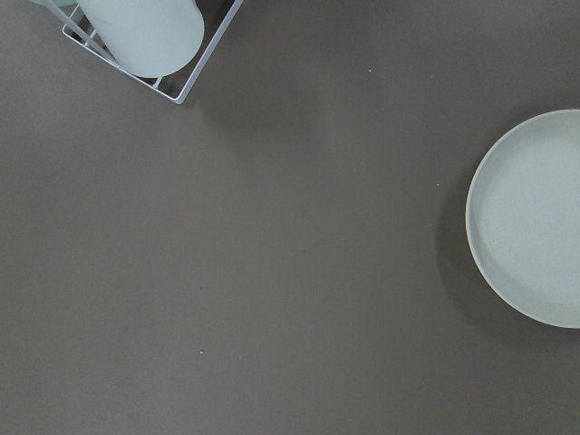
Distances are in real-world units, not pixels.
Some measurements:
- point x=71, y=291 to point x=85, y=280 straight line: 18mm
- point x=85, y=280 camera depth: 412mm
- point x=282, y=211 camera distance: 409mm
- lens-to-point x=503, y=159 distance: 403mm
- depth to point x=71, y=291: 412mm
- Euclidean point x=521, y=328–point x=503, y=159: 165mm
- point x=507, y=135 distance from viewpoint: 387mm
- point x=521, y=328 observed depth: 407mm
